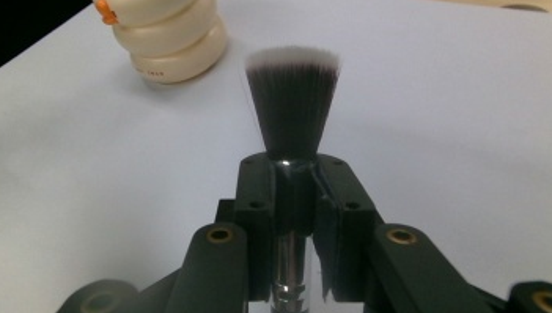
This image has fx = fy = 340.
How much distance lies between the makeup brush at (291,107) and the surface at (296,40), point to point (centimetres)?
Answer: 28.8
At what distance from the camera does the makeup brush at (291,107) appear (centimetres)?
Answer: 7.5
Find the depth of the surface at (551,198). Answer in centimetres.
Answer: 19.7
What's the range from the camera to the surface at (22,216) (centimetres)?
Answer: 26.6
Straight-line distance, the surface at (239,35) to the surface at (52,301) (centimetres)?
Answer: 29.3
